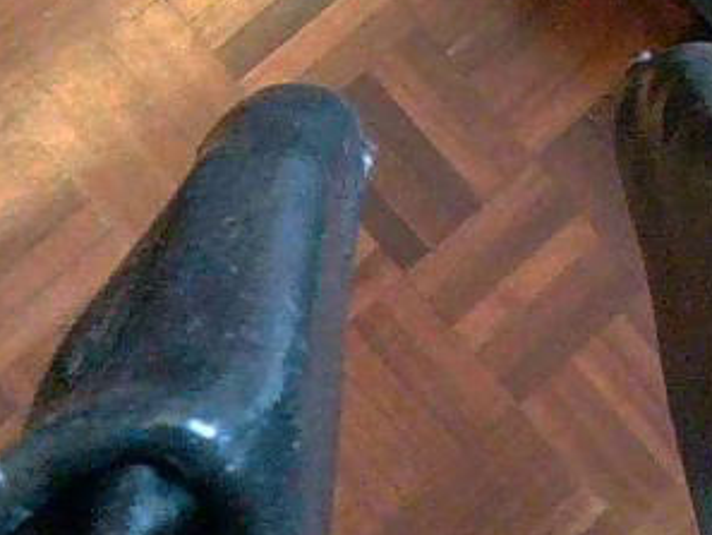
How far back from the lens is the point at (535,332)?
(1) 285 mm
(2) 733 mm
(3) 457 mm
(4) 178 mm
(2)

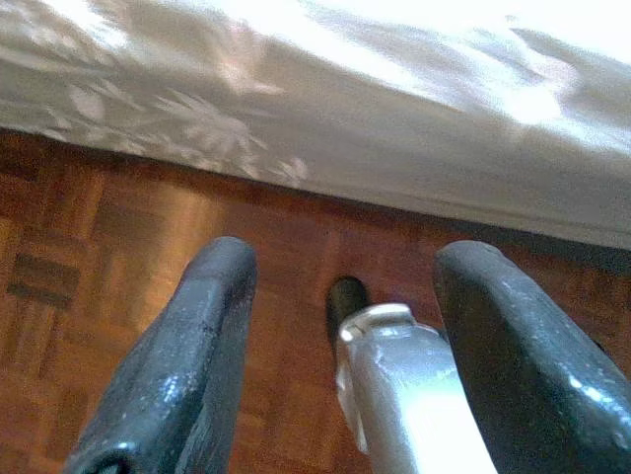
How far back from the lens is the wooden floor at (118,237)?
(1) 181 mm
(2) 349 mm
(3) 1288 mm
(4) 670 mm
(4)

